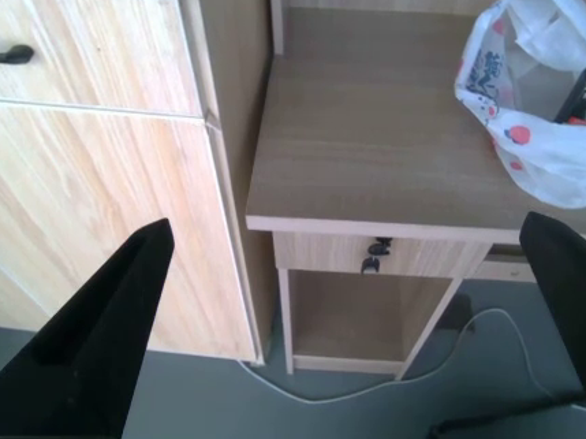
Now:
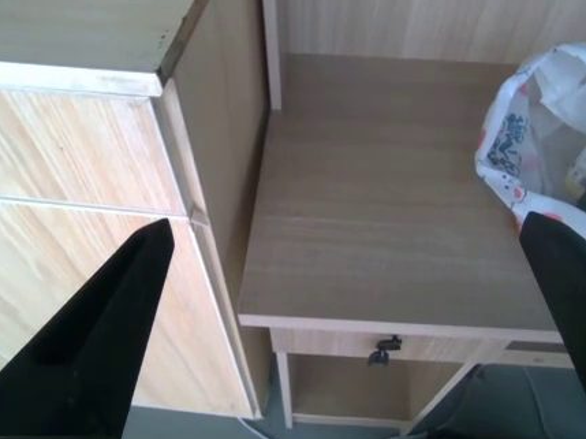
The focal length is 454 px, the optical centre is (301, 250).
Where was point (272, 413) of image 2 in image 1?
[274, 361]
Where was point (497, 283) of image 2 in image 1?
[475, 193]
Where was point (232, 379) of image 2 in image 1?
[238, 311]
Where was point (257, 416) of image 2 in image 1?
[259, 361]
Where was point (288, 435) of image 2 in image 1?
[290, 379]
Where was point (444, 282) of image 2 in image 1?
[427, 192]
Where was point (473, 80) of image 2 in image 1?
[459, 29]
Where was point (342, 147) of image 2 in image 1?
[338, 84]
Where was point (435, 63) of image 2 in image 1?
[424, 15]
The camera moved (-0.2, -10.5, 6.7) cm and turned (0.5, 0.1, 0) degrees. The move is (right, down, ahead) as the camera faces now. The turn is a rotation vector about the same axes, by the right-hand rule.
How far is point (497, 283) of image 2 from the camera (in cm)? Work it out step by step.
In image 1: (475, 193)
Lens distortion: small
Corrected for the turn = (475, 193) rotated by (-0.5, -0.1, 0) degrees = (474, 197)
Shift in y = 197 − 283 = -86 px
Pixels from centre = 197 − 250 = -53 px
Depth = (focal length × move down − pixels from centre × move ahead) ÷ shift = (454 × (-10.5) − (-53) × 6.7) ÷ (-86) = (-4767 − (-355.1)) ÷ (-86) = -4411.9 ÷ (-86) = 51.3 cm
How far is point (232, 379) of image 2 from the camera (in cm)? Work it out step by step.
In image 1: (238, 311)
Lens distortion: small
Corrected for the turn = (238, 311) rotated by (-0.5, -0.1, 0) degrees = (237, 315)
Shift in y = 315 − 379 = -64 px
Pixels from centre = 315 − 250 = 65 px
Depth = (focal length × move down − pixels from centre × move ahead) ÷ shift = (454 × (-10.5) − 65 × 6.7) ÷ (-64) = (-4767 − 435.5) ÷ (-64) = -5202.5 ÷ (-64) = 81.3 cm
